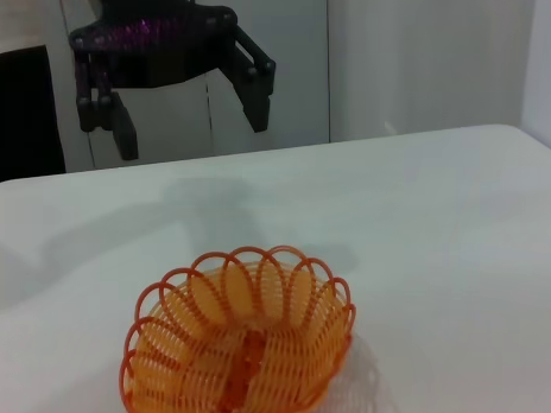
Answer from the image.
Please tell me the depth of the spot at pixel (456, 103) as seen from the camera. -> approximately 40.5 inches
Give me the difference in range between the spot at pixel (508, 93) and the spot at pixel (217, 313), the first being farther. -> approximately 15.1 inches
Between the spot at pixel (515, 392) and the spot at pixel (337, 248), which is at greater depth? -> the spot at pixel (337, 248)
Depth estimate for the spot at pixel (260, 224), please. -> approximately 26.0 inches
In three-dimensional space, how far apart are the spot at pixel (260, 224) and the spot at pixel (508, 93)? -> approximately 16.0 inches
Calculate the distance from the spot at pixel (456, 103) to the spot at pixel (337, 248). -> approximately 19.3 inches
